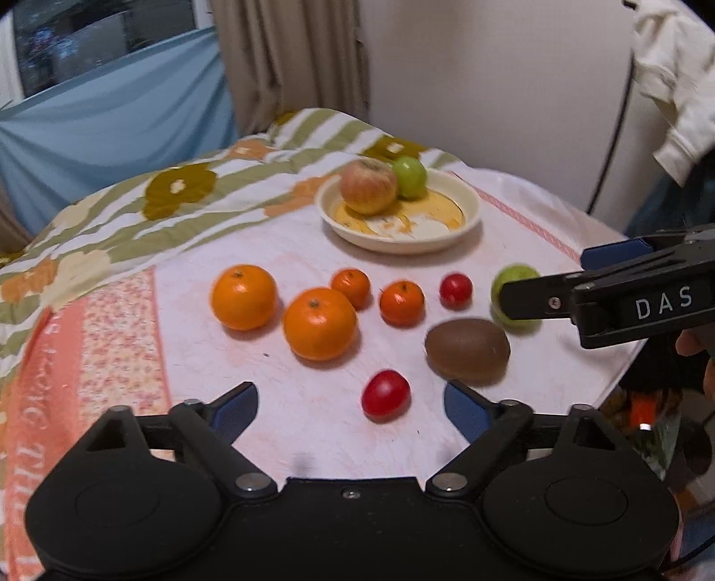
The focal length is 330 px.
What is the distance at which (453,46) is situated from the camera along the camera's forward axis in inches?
33.35

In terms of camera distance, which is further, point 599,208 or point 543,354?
point 599,208

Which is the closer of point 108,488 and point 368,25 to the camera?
point 108,488

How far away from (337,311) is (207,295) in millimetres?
161

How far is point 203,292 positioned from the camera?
33.0 centimetres

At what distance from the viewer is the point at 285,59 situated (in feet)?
3.327

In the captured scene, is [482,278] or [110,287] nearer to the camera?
[482,278]

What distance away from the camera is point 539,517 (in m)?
0.045

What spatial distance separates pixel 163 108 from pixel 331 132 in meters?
0.791

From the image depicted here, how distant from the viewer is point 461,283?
28.3 centimetres

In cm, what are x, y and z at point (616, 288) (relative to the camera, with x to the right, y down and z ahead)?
(7.9, -0.7, 7.6)

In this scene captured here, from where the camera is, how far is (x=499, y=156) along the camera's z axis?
976 millimetres

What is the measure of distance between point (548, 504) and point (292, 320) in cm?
21.9

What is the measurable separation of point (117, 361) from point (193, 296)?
0.356 feet

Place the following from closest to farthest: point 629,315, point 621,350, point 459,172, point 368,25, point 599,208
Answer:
1. point 629,315
2. point 621,350
3. point 459,172
4. point 599,208
5. point 368,25

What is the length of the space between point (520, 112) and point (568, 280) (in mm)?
1025

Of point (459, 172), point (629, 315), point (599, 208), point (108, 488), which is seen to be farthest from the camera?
point (599, 208)

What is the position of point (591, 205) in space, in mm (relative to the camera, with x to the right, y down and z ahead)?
(573, -251, 614)

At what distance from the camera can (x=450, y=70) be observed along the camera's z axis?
0.927m

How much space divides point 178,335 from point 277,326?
3.96 inches

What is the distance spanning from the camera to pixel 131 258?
2.261 feet

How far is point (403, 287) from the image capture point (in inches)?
10.83

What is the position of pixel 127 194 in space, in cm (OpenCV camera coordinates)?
(-74.3, -38.7, 87.6)
